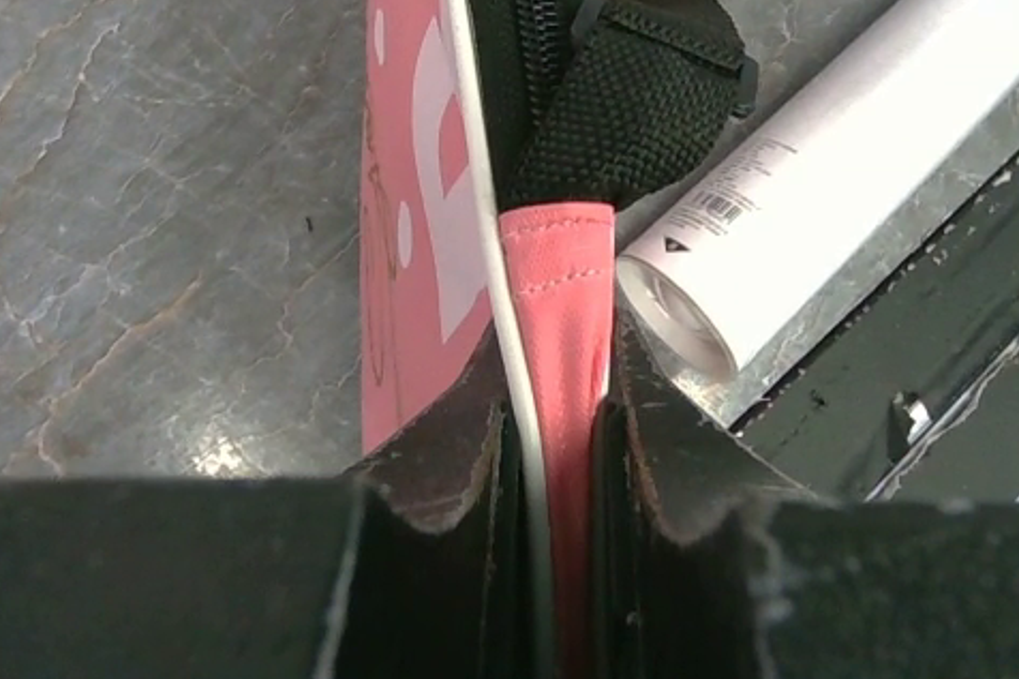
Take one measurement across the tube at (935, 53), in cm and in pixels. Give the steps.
Physical size ≈ 6.3 cm
Opposite edges: (890, 8), (992, 110)
Apparent size = √((992 - 890)² + (110 - 8)²) = 144 px
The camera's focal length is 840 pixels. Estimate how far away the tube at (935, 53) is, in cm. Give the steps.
Depth = focal length · physical size / apparent size = 840 · 6.3 / 144 = 36.8 cm
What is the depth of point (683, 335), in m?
0.349
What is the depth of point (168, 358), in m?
0.314
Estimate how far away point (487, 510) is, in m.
0.071
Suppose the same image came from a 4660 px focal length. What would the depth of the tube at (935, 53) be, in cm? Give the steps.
Depth = focal length · physical size / apparent size = 4660 · 6.3 / 144 = 203.9 cm
